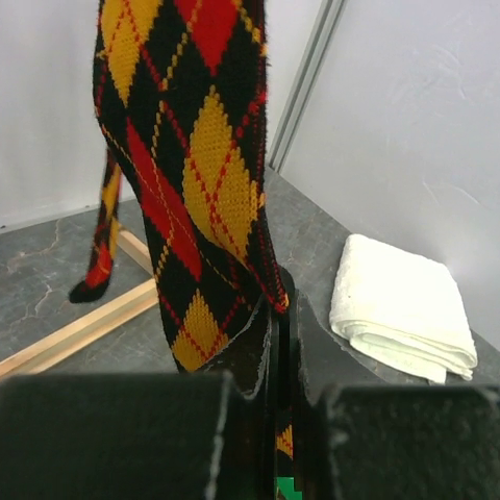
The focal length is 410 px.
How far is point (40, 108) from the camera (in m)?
0.462
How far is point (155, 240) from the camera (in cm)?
15.5
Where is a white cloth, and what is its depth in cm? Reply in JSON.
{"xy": [397, 306], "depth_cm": 58.3}
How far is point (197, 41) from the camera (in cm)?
9.8
